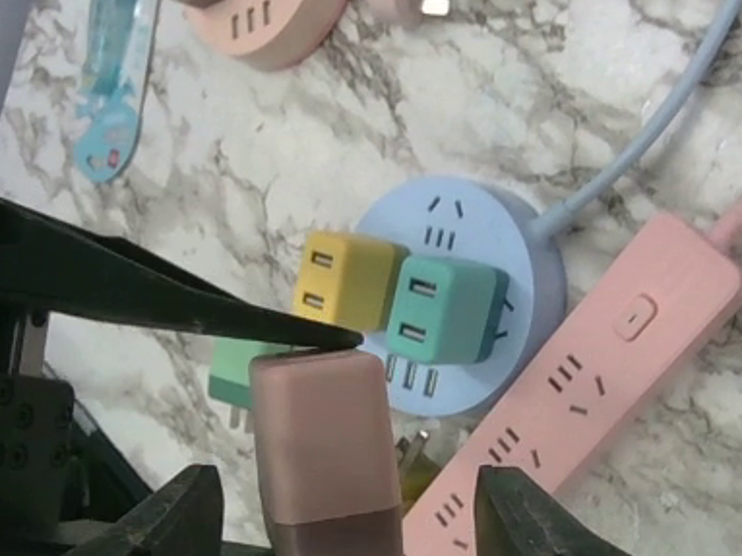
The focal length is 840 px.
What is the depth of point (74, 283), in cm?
16.5
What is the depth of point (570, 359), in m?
0.338
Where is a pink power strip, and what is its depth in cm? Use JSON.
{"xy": [671, 291], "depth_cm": 31.3}
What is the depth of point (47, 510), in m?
0.216
